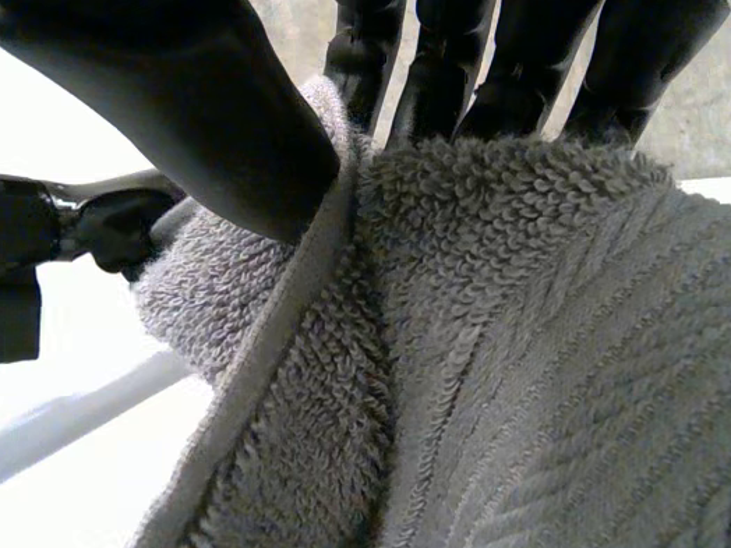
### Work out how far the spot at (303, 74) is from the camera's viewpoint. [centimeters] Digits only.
88.9

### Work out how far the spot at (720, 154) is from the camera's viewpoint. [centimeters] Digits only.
60.7

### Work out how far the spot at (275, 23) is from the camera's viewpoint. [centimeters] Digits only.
88.4

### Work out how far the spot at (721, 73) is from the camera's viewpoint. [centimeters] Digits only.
58.0

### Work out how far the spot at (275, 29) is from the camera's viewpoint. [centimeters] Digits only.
88.8

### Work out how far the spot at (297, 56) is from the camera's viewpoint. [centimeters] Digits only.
88.3

